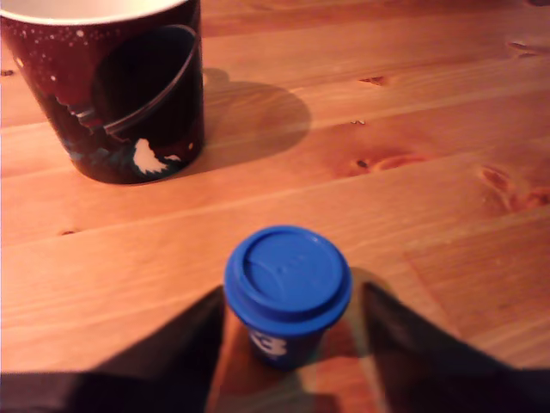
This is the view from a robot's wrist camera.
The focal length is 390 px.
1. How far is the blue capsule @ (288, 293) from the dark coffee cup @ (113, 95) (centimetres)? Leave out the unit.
10.7
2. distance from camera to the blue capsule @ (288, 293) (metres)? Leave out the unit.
0.103
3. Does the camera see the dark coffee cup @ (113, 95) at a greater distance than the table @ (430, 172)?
nope
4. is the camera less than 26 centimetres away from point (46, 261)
yep
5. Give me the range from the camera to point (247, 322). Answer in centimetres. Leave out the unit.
10.2
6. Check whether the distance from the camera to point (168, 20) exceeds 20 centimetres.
nope
